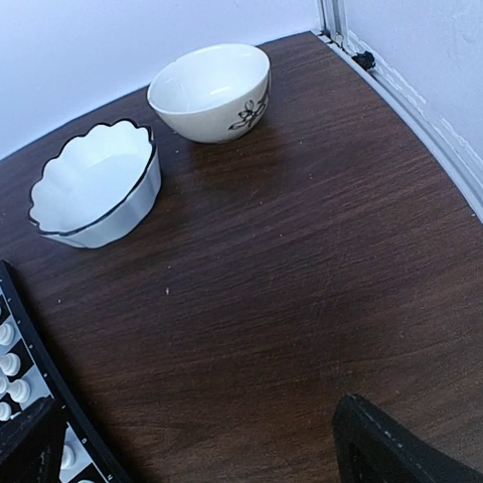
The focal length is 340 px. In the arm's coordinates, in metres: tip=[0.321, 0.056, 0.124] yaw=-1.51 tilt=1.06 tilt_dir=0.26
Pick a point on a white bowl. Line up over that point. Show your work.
White bowl: at (210, 95)
Going straight down, the gripper lands at: (264, 432)
Gap right in the picture ~ -0.009 m
Gap up in the picture ~ 0.305 m
Picture right, in the arm's axes = (cos(yaw), sin(yaw)) = (cos(-1.51), sin(-1.51)) = (0.061, -0.998)
Picture up, in the arm's axes = (-sin(yaw), cos(yaw)) = (0.998, 0.061)
Move = gap right * picture right + gap up * picture up = -0.009 * (0.061, -0.998) + 0.305 * (0.998, 0.061) = (0.304, 0.028) m
Goal = tip + move = (0.321, 0.056) + (0.304, 0.028) = (0.625, 0.084) m
Distance to move = sqrt(0.304**2 + 0.028**2) = 0.305 m
Lined up before moving (within 0.02 m)? 0.305 >= 0.02, so no
